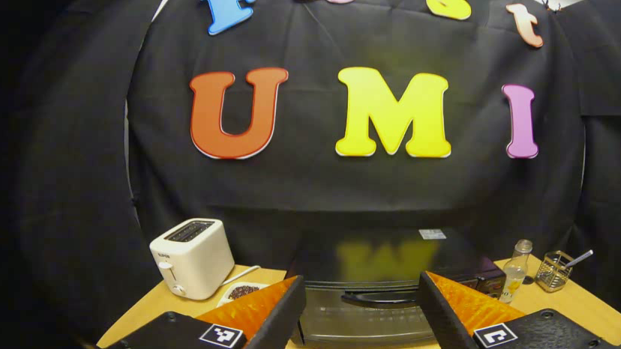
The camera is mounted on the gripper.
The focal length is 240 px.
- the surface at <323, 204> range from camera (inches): 26.1
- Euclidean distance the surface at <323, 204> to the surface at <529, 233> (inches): 30.9
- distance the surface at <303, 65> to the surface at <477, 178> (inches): 25.6
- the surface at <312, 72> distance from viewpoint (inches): 24.9
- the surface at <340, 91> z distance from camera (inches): 24.8
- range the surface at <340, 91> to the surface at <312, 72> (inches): 4.3
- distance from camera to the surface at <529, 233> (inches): 23.1
